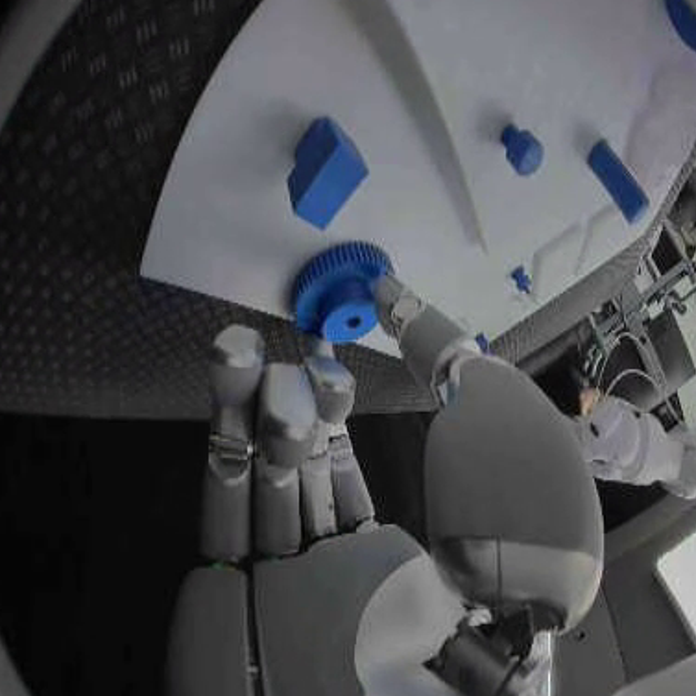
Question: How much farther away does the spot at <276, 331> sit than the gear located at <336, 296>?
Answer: 45 millimeters.

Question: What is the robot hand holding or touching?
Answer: A blue gear

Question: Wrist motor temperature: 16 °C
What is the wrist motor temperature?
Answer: The wrist motor temperature is 16 °C.

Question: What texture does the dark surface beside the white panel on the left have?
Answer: A repeating woven-like pattern

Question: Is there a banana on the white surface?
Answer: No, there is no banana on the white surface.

